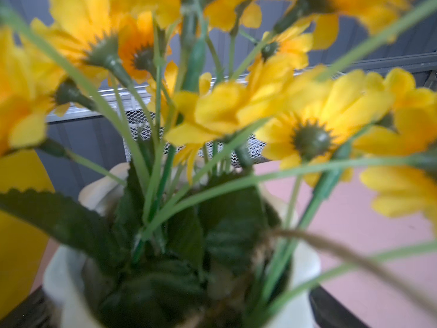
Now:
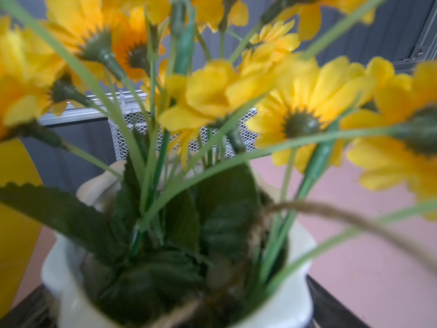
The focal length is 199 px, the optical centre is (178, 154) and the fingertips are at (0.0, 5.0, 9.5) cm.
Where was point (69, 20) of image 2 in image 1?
[76, 26]
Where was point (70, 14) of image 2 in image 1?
[76, 19]
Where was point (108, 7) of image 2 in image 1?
[116, 11]
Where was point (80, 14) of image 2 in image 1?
[87, 19]
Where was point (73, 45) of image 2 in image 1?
[79, 51]
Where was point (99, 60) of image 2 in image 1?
[105, 66]
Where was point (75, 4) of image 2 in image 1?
[82, 9]
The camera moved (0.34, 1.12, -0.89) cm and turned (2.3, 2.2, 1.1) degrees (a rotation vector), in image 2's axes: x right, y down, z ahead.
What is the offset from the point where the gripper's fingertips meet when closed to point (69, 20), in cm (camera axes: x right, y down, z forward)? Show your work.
In image 1: (76, 26)
Lens distortion: small, but non-square pixels can throw off triangulation
Depth ≈ 8.1 cm
Right of the camera ≈ -4.4 cm
Down from the camera ≈ -5.1 cm
From the fingertips = (right, down, depth) - fingertips = (-4.4, -5.1, 8.1) - (0.0, 5.0, 9.5) = (-4.4, -10.1, -1.4) cm
Between the fingers? no
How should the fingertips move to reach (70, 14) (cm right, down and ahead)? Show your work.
In image 1: (76, 19)
Lens distortion: small
Without the rotation = (76, 19) rotated by (-2.3, -2.2, -1.1) degrees = (66, 30)
Disparity in y = 30 - 14 = 16 px
Pixels from centre = 30 - 154 = -124 px
Depth = (focal length * move down - pixels from centre * move ahead) / disparity = (199 * 1.12 - (-124) * (-0.89)) / 16 = (222.88 - 110.36) / 16 = 112.52 / 16 = 7.0 cm
Right of the camera ≈ -3.8 cm
Down from the camera ≈ -4.7 cm
From the fingertips = (right, down, depth) - fingertips = (-3.8, -4.7, 7.0) - (0.0, 5.0, 9.5) = (-3.8, -9.7, -2.5) cm
Between the fingers? no
